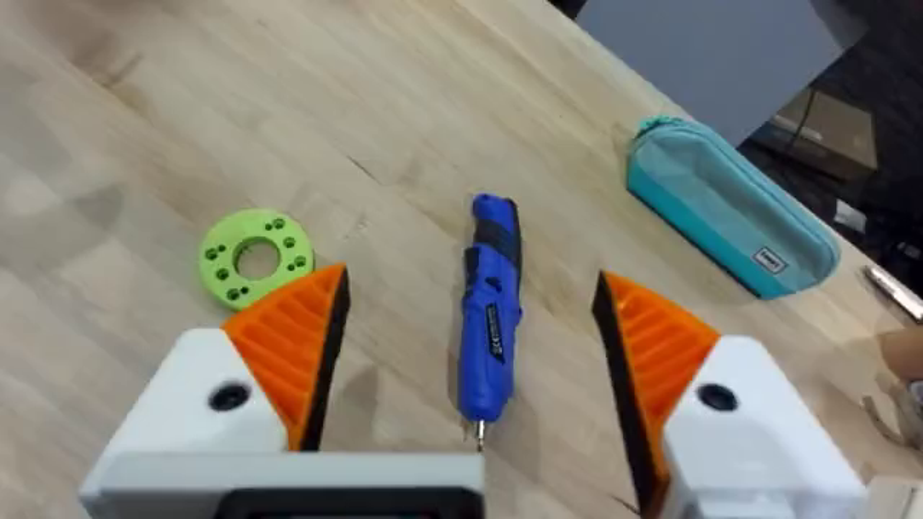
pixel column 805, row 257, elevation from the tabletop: 8cm.
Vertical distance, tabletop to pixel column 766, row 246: 7cm.
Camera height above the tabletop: 44cm.
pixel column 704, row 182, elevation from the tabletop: 8cm.
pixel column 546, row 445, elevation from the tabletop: 0cm.
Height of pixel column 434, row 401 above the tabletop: 0cm.
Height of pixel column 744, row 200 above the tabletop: 9cm.
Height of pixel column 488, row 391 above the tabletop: 4cm.
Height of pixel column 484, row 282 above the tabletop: 4cm.
